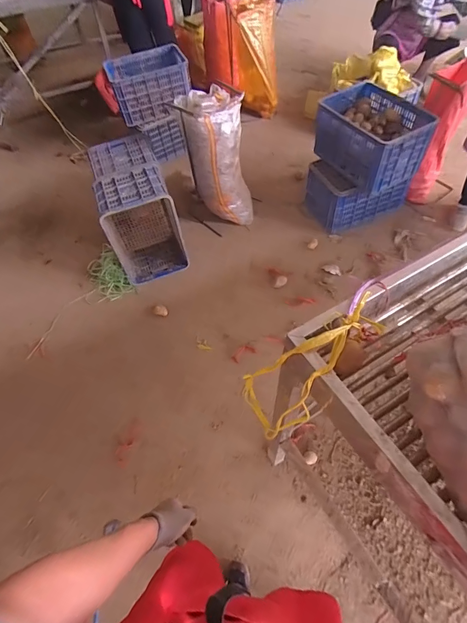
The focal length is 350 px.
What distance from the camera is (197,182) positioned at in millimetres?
1924

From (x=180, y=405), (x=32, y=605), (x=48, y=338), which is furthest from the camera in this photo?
(x=48, y=338)

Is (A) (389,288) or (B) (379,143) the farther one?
(B) (379,143)

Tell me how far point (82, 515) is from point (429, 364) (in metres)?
1.38

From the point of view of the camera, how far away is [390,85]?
2.33m

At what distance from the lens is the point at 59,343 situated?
172.3 cm

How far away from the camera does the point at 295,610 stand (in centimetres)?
62.3

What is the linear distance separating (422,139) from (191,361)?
151.9cm

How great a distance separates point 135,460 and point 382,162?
1.73 meters

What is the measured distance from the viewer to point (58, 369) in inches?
65.36

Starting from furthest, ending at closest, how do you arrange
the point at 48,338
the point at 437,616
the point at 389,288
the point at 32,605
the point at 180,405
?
the point at 48,338
the point at 180,405
the point at 437,616
the point at 389,288
the point at 32,605

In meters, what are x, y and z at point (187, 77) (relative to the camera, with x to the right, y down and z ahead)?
(-0.303, -1.545, 2.305)

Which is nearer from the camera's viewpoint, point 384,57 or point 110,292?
point 110,292

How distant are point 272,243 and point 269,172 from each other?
2.358ft

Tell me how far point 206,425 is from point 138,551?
96.3 cm

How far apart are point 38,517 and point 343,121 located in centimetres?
218.6

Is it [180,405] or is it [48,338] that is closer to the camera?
[180,405]

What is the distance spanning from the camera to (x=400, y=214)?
204.5cm

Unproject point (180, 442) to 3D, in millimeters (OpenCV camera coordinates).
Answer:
(-222, 549, 1466)

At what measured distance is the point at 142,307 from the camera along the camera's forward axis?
1.86 metres

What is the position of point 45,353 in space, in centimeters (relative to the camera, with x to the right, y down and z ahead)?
(-91.1, 20.5, 169.2)

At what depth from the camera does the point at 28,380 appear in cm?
161.9

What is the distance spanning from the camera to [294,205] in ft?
7.46
